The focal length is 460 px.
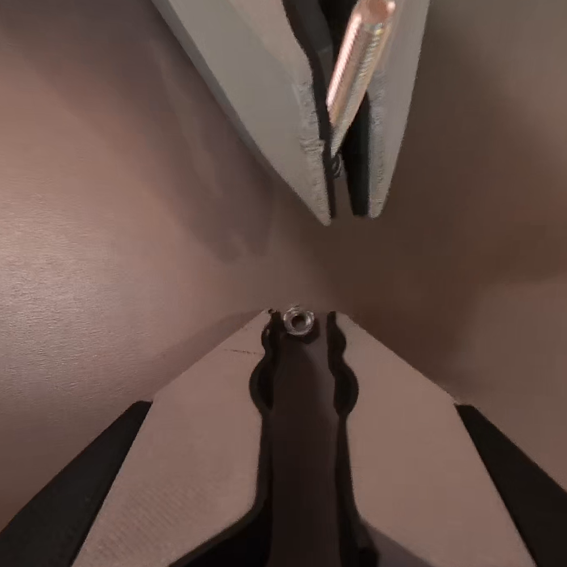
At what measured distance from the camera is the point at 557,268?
6.54 inches

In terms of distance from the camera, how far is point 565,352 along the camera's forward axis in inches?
6.09

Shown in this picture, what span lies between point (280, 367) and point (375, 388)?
0.191 feet

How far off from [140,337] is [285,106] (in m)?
0.094

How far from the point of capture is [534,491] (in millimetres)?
69

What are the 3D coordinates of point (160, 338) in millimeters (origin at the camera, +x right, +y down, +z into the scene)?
(-41, 20, 152)

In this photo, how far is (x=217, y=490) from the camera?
71mm

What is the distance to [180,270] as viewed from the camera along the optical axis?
16.1 cm

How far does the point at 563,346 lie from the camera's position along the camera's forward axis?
155mm

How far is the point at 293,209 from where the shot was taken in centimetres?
17.1

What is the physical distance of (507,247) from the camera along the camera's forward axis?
168 millimetres

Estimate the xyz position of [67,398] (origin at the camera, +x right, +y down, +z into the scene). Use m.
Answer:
(-0.069, 0.038, 0.144)

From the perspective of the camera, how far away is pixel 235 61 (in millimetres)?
88

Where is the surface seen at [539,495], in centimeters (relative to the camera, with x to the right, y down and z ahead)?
(4.2, 3.5, 6.8)
